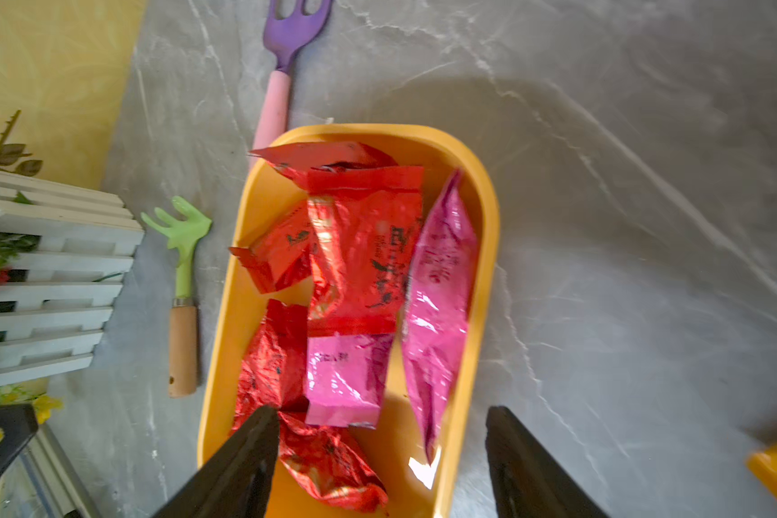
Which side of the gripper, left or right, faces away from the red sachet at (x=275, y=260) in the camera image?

right

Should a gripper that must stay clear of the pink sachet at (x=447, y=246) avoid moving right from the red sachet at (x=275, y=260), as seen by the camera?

yes

